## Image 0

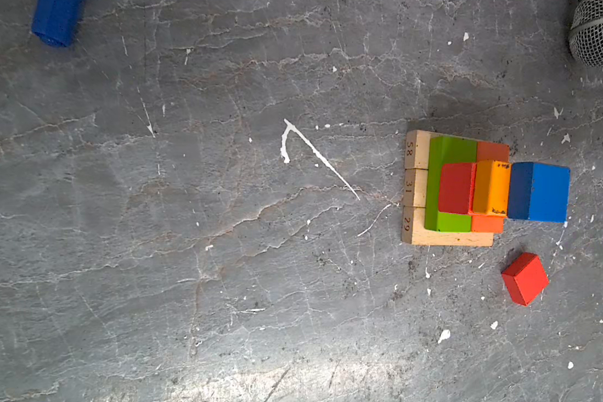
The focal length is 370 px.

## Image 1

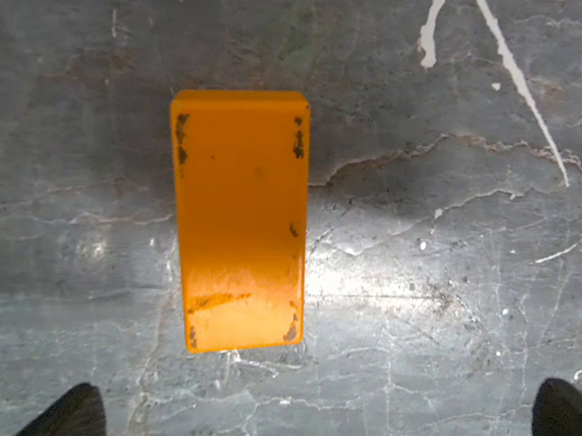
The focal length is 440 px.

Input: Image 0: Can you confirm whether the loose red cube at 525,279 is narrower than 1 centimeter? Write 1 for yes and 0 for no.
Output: 0
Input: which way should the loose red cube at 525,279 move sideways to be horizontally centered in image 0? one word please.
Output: left
